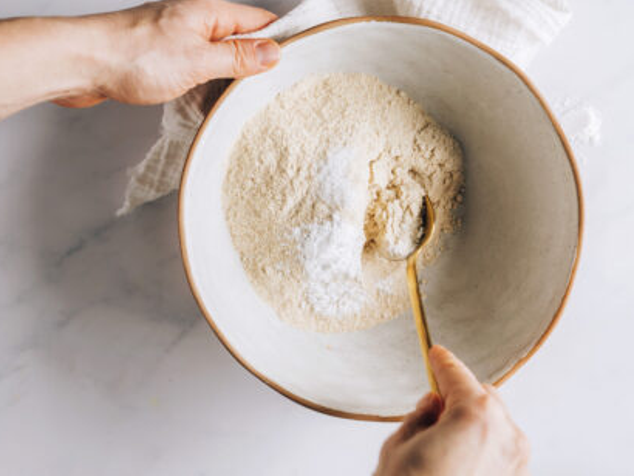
**Question:** What's the actual width across the flour in bowl?
[A] 82 mm
[B] 394 mm
[C] 180 mm
[D] 863 mm
**Answer:** C

**Question:** What's the distance from my viewpoint to the flour in bowl?
[A] 281 mm
[B] 567 mm
[C] 1144 mm
**Answer:** B

